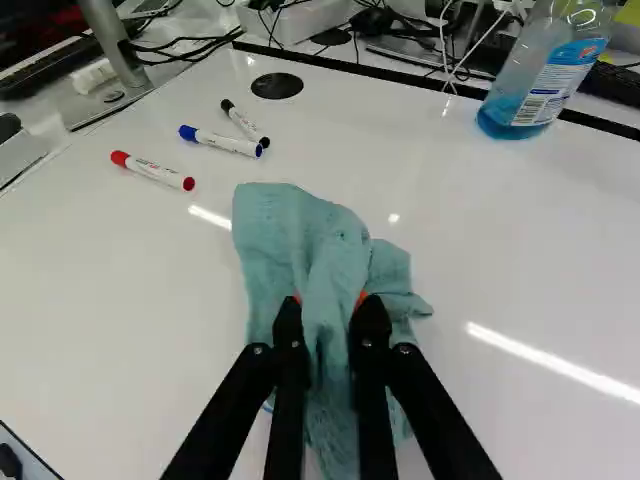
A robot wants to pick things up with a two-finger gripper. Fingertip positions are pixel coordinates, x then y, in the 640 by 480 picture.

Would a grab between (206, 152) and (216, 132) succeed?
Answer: Yes

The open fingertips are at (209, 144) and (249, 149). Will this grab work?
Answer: No

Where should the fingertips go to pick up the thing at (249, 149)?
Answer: [[221, 161], [235, 133]]

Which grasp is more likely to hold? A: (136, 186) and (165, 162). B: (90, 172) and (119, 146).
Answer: A

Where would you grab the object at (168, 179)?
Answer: [[140, 183], [162, 164]]

